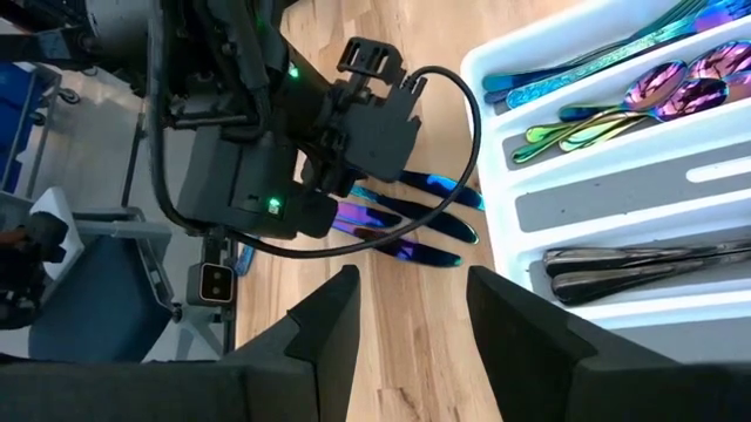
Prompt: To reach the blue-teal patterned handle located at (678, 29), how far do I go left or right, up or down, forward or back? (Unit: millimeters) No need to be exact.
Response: 219 to the right, then 86 up, then 222 forward

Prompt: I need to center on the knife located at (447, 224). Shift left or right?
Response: right

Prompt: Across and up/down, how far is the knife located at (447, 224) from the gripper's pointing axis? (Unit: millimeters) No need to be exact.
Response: 56 to the right, then 81 down

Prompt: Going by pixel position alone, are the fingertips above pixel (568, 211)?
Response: no

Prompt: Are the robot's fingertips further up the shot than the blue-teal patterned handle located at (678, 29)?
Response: no

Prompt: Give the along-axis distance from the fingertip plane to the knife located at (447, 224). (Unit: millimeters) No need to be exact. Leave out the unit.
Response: 239

